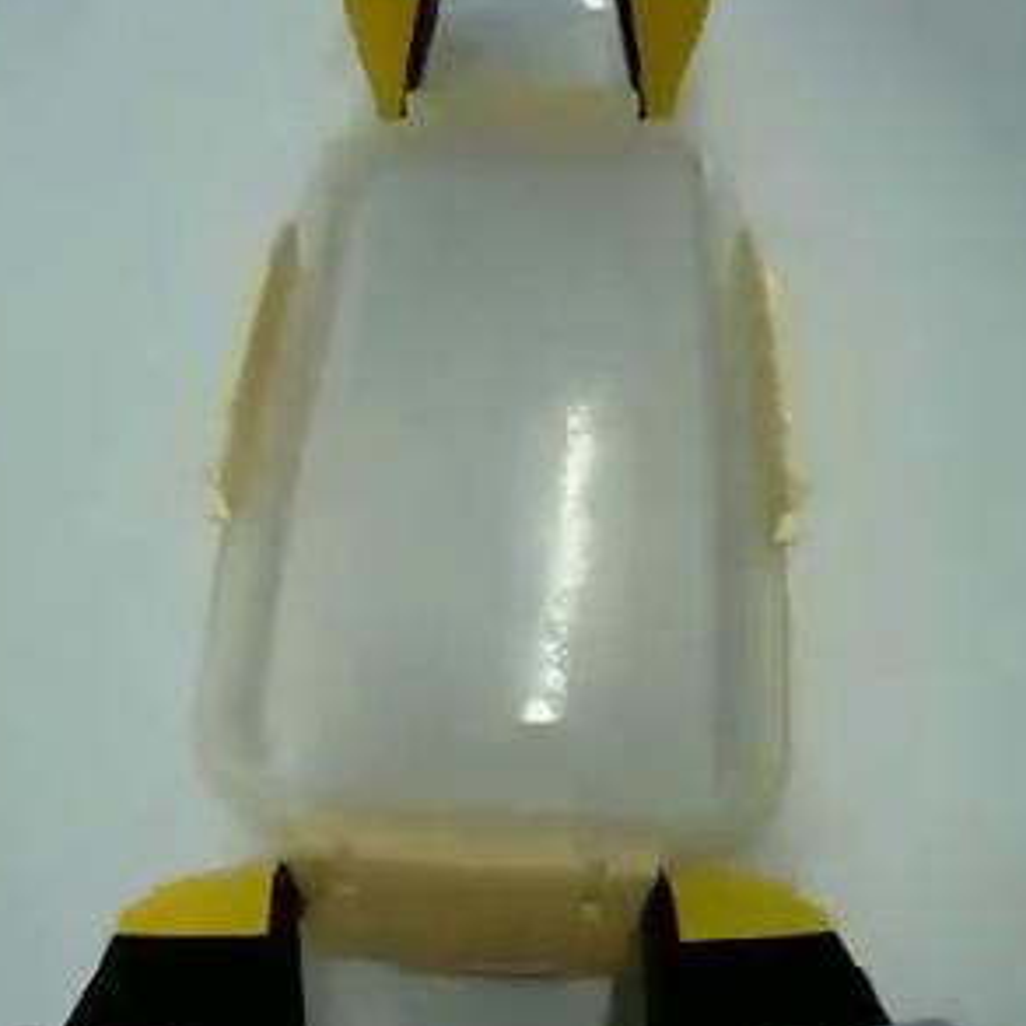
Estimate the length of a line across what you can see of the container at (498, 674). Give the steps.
Actual size ≈ 12.1 cm
Edges: (226, 523), (786, 538)
Apparent size = √((786 − 226)² + (538 − 523)²) = 560 px
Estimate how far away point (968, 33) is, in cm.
21.3
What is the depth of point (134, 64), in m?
0.242
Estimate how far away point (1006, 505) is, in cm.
14.3
